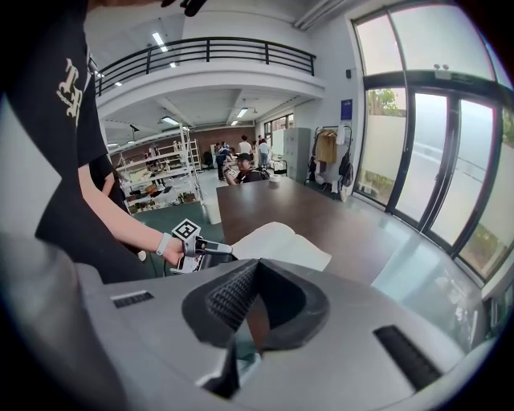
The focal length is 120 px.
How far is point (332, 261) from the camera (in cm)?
40.2
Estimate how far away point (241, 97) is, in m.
2.759
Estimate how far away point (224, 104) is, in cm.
349.4
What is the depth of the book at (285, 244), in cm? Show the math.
Real size ~ 33.0 cm
Edges: (242, 238), (321, 250)
Size in the image = sqrt((321 - 242)**2 + (250 - 238)**2) = 80 px
Depth = focal length * real size / size in the image = 120 * 33.0 / 80 = 49.5 cm
